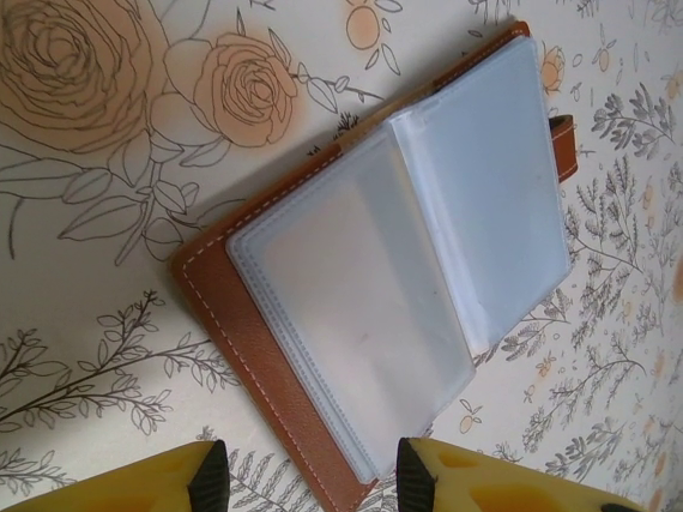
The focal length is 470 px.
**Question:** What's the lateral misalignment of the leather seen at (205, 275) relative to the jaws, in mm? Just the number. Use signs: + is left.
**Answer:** 25

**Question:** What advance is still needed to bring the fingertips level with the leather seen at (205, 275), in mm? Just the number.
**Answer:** 30

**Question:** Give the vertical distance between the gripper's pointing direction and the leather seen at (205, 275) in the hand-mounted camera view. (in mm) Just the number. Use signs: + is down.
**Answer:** -27

